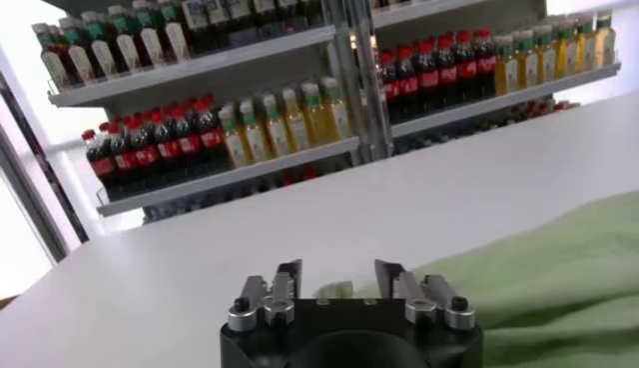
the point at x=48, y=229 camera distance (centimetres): 172.5
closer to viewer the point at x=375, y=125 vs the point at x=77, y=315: point at x=77, y=315
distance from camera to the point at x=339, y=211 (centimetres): 44.9
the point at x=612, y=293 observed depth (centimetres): 21.7
